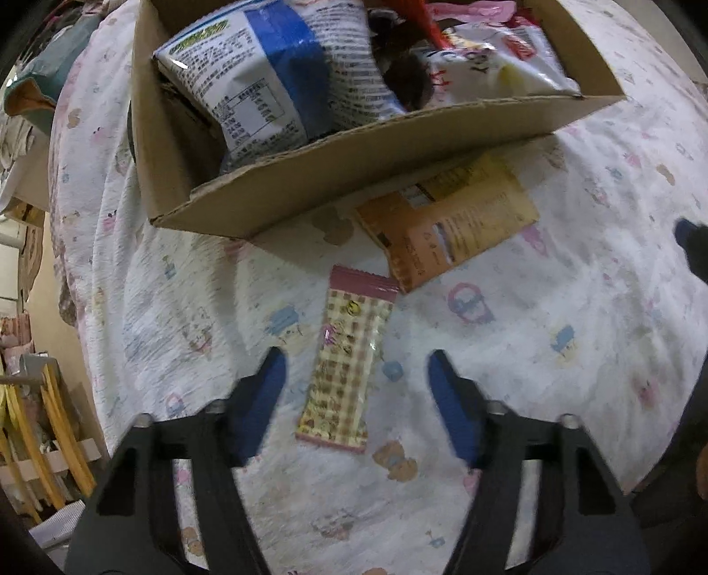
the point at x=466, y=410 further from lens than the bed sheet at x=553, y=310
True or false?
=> false
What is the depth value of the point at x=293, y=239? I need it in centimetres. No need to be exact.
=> 15 centimetres
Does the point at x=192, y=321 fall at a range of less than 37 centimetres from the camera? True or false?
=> true
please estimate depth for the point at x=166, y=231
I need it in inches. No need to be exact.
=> 6 inches
